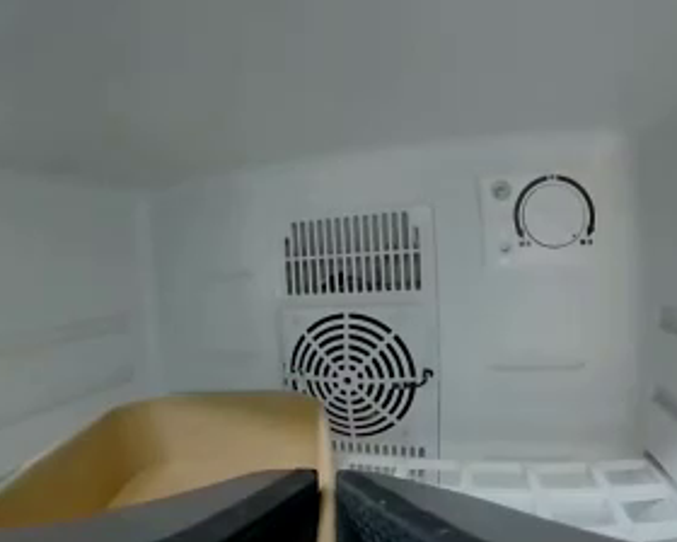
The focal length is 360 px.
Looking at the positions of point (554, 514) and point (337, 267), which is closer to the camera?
point (554, 514)

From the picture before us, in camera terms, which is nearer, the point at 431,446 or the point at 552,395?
the point at 552,395

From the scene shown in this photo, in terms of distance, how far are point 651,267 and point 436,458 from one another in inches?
6.69

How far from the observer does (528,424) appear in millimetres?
200

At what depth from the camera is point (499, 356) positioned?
203 mm

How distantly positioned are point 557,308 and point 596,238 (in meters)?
0.045

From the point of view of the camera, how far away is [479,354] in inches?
8.12

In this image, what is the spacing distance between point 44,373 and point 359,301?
212 mm

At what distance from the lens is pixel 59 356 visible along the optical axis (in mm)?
204

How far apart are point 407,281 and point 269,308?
95 mm

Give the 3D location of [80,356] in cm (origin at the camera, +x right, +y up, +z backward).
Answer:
(-18.2, -5.9, -22.1)

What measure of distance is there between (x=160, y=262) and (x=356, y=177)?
169 millimetres

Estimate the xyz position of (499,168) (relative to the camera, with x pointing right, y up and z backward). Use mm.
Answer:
(90, 58, -194)

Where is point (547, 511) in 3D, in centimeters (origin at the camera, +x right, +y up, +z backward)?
(11.0, -12.2, -15.3)

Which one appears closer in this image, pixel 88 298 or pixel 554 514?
pixel 554 514

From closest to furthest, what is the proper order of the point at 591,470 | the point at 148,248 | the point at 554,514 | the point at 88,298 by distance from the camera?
the point at 554,514 → the point at 591,470 → the point at 88,298 → the point at 148,248

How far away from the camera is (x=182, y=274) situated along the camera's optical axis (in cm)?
26.8

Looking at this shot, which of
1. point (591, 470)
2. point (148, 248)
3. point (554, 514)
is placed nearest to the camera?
point (554, 514)

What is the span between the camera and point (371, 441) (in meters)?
0.229

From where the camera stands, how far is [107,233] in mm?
240

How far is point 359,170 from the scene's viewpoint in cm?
21.9

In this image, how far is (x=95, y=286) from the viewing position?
0.762 ft

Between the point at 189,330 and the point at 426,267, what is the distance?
18.3cm
